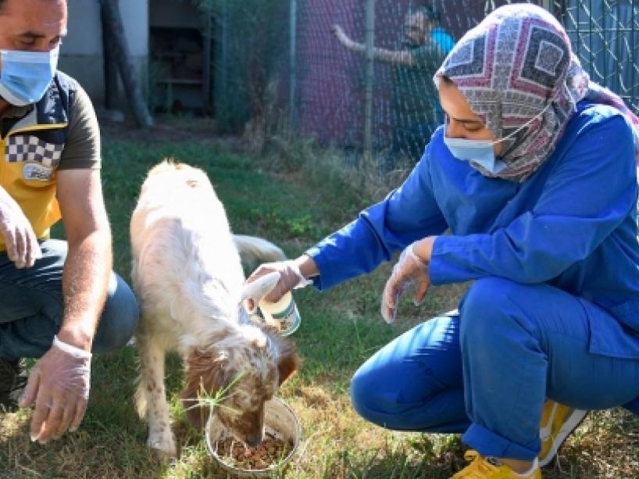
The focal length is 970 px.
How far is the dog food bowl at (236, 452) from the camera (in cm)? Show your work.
Endpoints: (204, 436), (301, 436)
True size: about 32.1 cm
Apparent size = 301 - 204 = 97 px
Depth = focal length * true size / apparent size = 970 * 32.1 / 97 = 321.0 cm
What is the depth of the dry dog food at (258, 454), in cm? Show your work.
Endpoints: (217, 457), (293, 445)
True size: about 25.2 cm
Apparent size = sqrt((293 - 217)^2 + (457 - 445)^2) = 77 px
Depth = focal length * true size / apparent size = 970 * 25.2 / 77 = 317.5 cm
